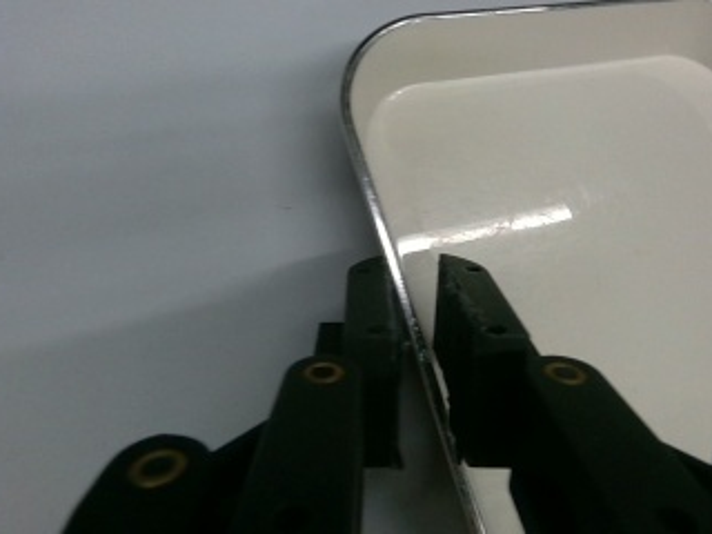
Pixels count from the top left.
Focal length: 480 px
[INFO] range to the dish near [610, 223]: 5.0 inches
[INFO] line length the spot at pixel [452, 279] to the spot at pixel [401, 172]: 1.5 inches
